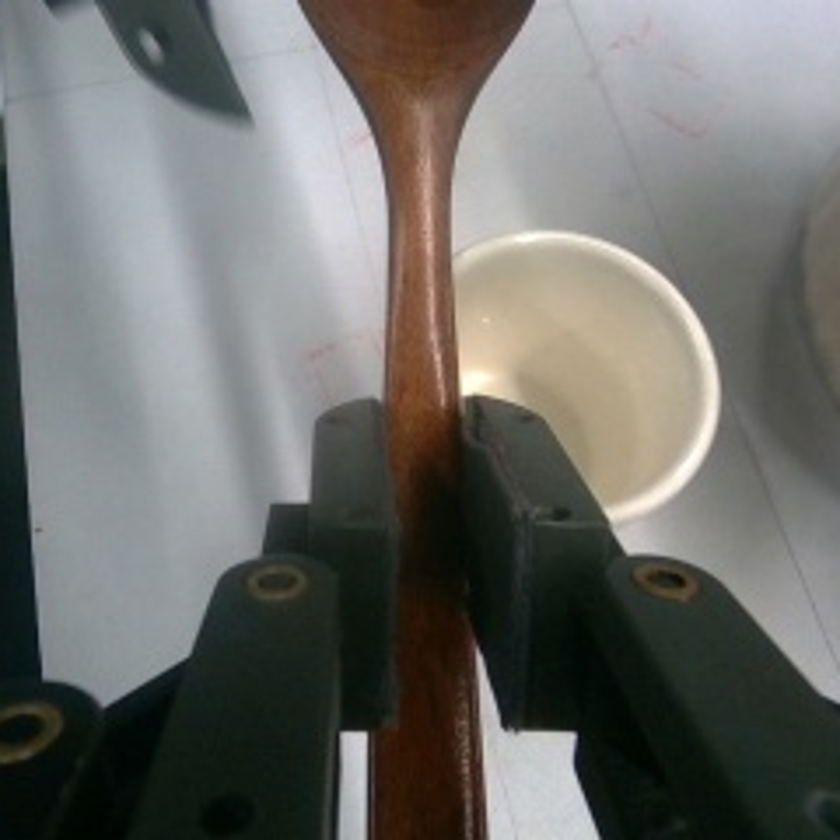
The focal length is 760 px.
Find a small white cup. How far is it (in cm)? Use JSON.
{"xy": [586, 344], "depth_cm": 18.0}
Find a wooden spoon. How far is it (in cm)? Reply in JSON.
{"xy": [414, 50], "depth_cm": 9.3}
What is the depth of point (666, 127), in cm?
25.1
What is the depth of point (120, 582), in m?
0.203
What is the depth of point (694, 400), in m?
0.148
